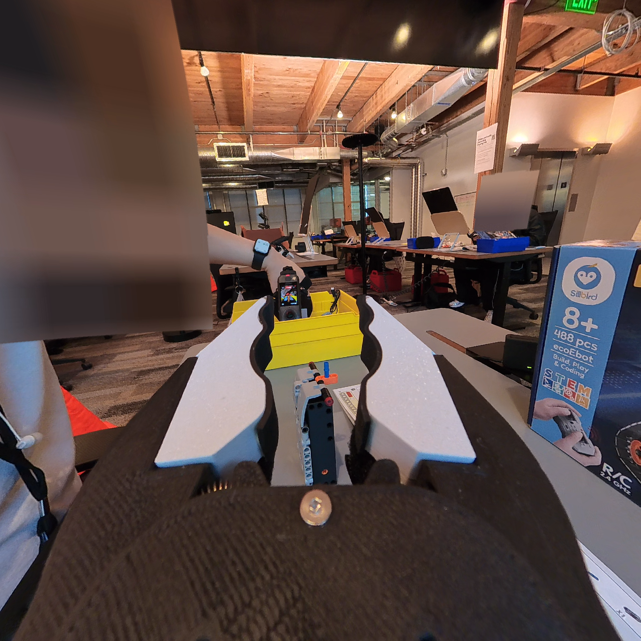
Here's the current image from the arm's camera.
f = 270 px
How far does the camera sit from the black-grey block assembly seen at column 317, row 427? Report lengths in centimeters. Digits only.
25.7
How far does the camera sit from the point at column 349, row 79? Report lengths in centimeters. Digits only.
467.5
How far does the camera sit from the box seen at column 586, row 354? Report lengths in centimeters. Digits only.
26.1
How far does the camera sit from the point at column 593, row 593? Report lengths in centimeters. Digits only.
4.3
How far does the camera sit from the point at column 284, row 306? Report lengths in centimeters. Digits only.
54.2
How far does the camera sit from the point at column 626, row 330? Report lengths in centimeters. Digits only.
22.8
